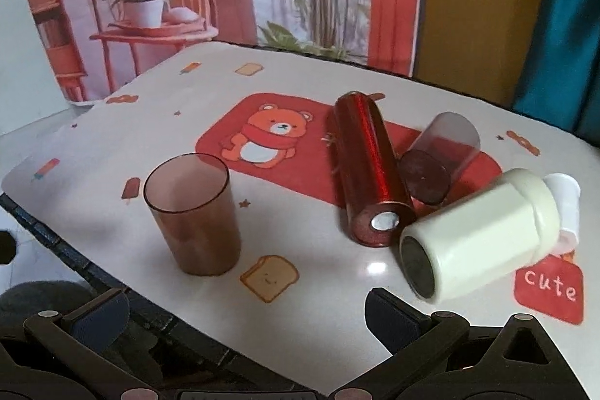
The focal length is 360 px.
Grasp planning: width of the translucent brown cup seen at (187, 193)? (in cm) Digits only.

5.9

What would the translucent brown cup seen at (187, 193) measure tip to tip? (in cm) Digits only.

10.3

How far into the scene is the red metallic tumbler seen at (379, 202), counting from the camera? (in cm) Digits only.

28.0

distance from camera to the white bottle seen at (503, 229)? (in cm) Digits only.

22.5

